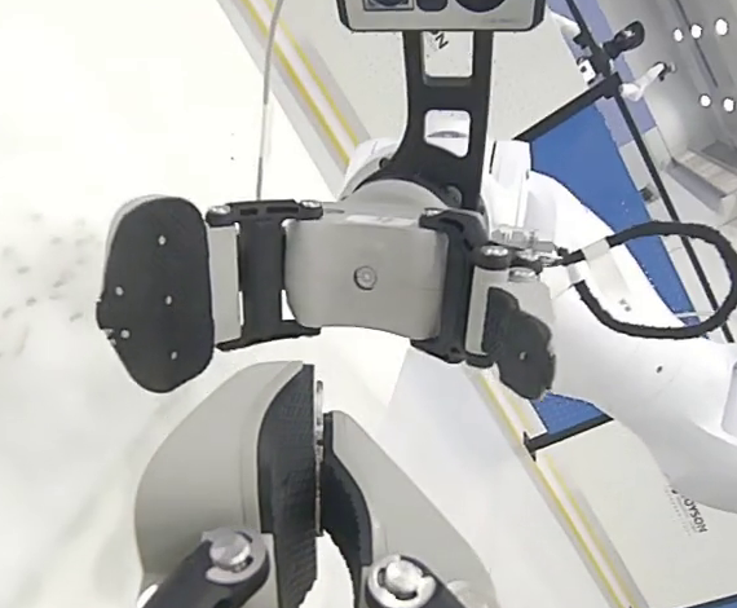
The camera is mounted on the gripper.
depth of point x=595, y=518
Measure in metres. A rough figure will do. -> approximately 3.76 m
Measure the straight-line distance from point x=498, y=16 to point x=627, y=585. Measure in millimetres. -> approximately 4367 mm
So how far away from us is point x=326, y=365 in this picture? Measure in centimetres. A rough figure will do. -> approximately 51 cm
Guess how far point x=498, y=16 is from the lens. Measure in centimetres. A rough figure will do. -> approximately 21 cm
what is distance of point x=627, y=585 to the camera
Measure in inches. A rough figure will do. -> approximately 149 in
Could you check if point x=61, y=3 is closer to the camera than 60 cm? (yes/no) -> yes
